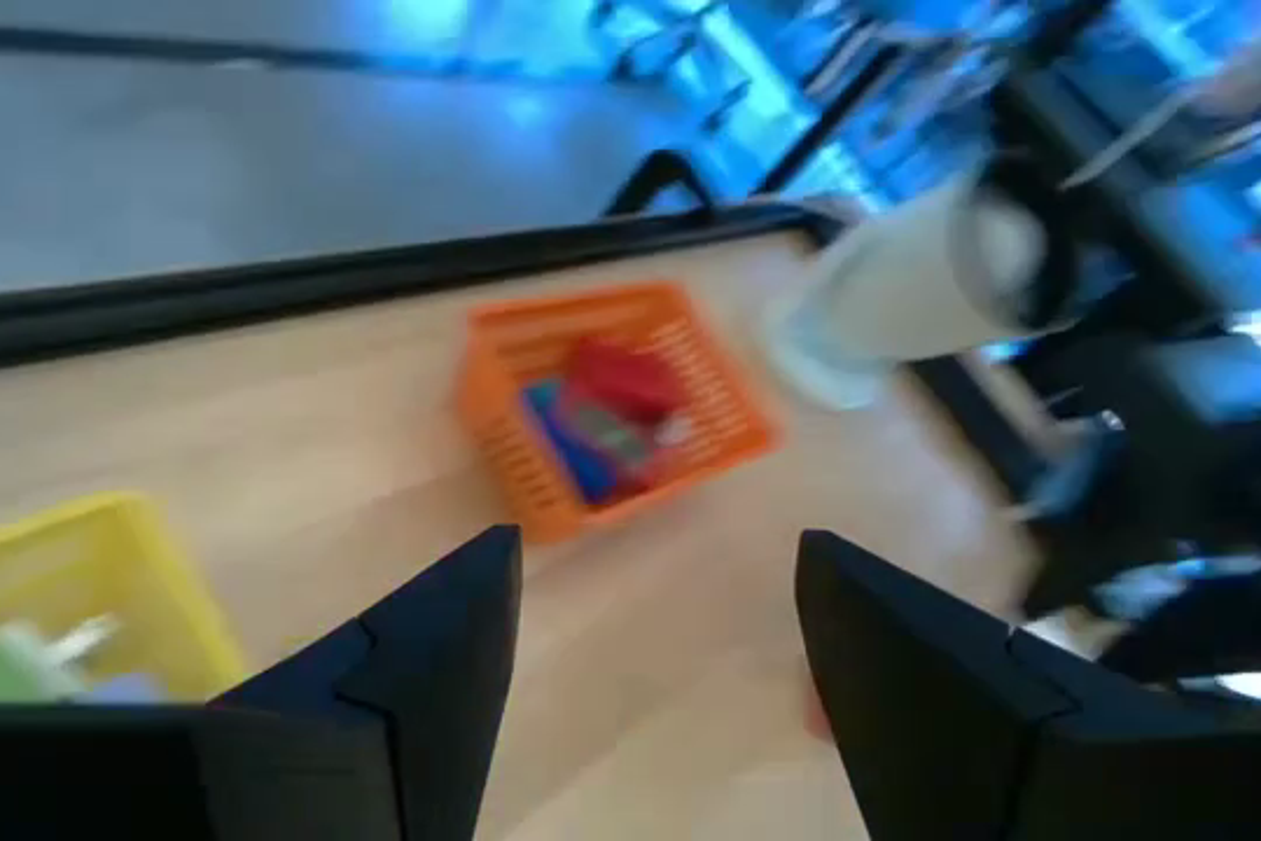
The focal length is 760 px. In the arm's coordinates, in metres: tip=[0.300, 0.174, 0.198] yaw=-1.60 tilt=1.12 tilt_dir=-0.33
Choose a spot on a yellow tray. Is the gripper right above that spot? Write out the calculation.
Yellow tray: at (82, 561)
Where the gripper would land: (288, 828)
Offset right in the image ≈ -0.085 m
Offset up in the image ≈ 0.055 m
Image right, in the arm's axes = (cos(yaw), sin(yaw)) = (cos(-1.60), sin(-1.60)) = (-0.029, -1.000)
Image up, in the arm's axes = (-sin(yaw), cos(yaw)) = (1.000, -0.029)
Move = offset right × image right + offset up × image up = -0.085 × (-0.029, -1.000) + 0.055 × (1.000, -0.029) = (0.057, 0.083) m
Goal = tip + move = (0.300, 0.174) + (0.057, 0.083) = (0.357, 0.257) m
Distance to move = √(0.057² + 0.083²) = 0.101 m
Lined up (within 0.02 m)? 0.101 ≥ 0.02, so no
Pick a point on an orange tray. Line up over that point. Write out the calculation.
Orange tray: at (524, 330)
Where the gripper would land: (288, 828)
Offset right in the image ≈ 0.049 m
Offset up in the image ≈ 0.222 m
Image right, in the arm's axes = (cos(yaw), sin(yaw)) = (cos(-1.60), sin(-1.60)) = (-0.029, -1.000)
Image up, in the arm's axes = (-sin(yaw), cos(yaw)) = (1.000, -0.029)
Move = offset right × image right + offset up × image up = 0.049 × (-0.029, -1.000) + 0.222 × (1.000, -0.029) = (0.221, -0.055) m
Goal = tip + move = (0.300, 0.174) + (0.221, -0.055) = (0.521, 0.119) m
Distance to move = √(0.221² + (-0.055)²) = 0.228 m
Lined up already (within 0.02 m)? 0.228 ≥ 0.02, so no
